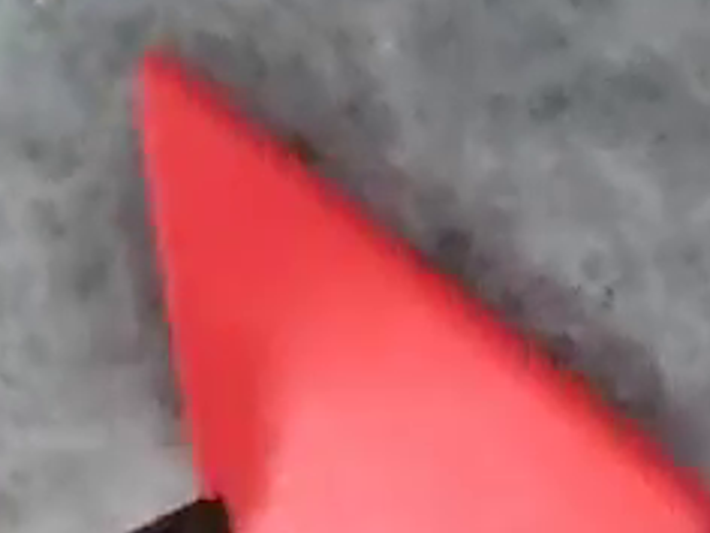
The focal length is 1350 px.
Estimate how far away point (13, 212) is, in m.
0.13
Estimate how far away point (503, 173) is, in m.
0.12
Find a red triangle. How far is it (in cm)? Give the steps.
Location: (458, 531)
Edges: (223, 499), (636, 428)
Span in the image = √((636 − 223)² + (499 − 428)²) = 419 px
True span ≈ 3.9 cm
Depth = focal length × true span / span in the image = 1350 × 3.9 / 419 = 12.6 cm
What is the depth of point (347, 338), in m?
0.12
